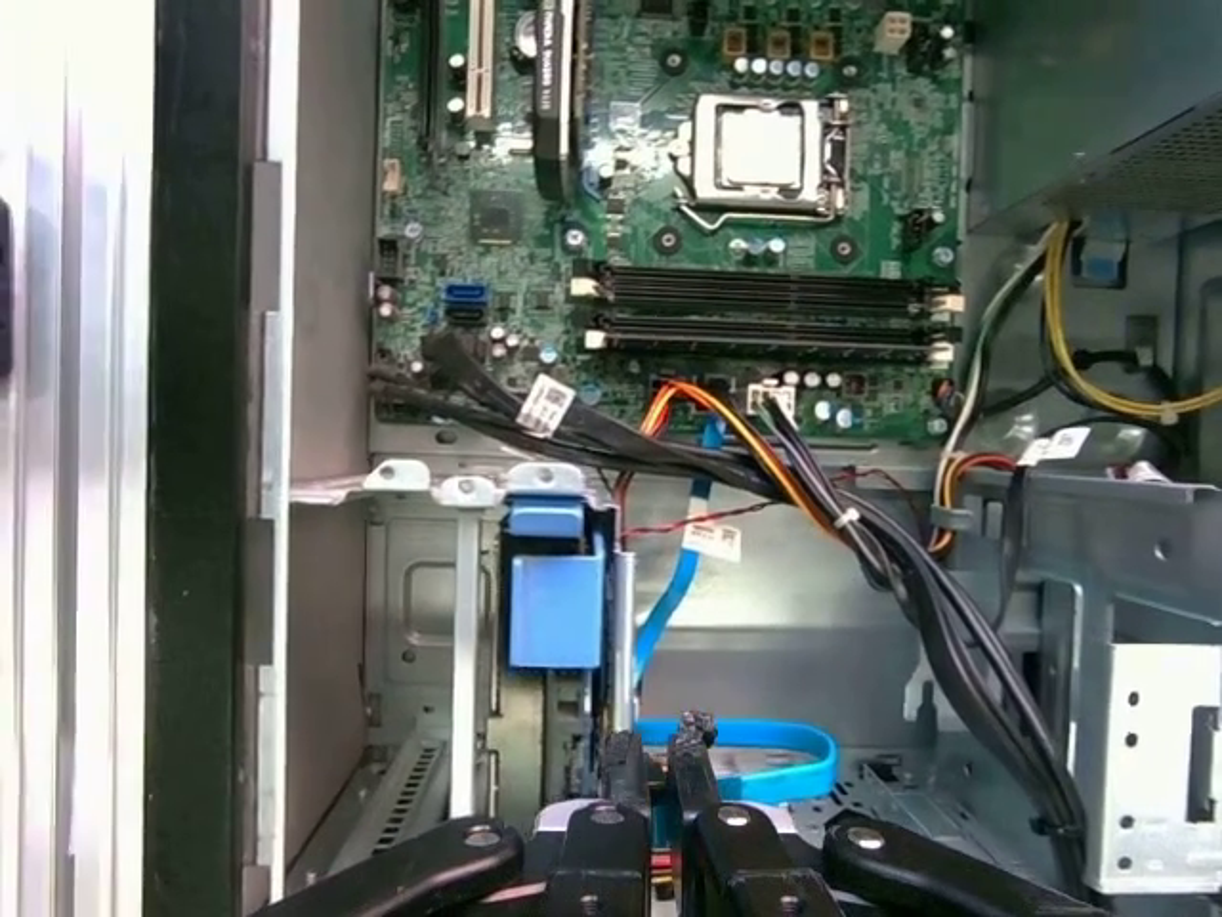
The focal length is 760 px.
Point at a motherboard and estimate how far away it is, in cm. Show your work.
Location: (638, 191)
Edge pixels: (378, 213), (958, 221)
Size in the image = √((958 - 378)² + (221 - 213)²) = 580 px
True size ≈ 24.3 cm
Distance = focal length × true size / size in the image = 760 × 24.3 / 580 = 31.8 cm
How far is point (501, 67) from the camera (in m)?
0.305
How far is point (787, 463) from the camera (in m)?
0.271
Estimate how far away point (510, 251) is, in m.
0.310
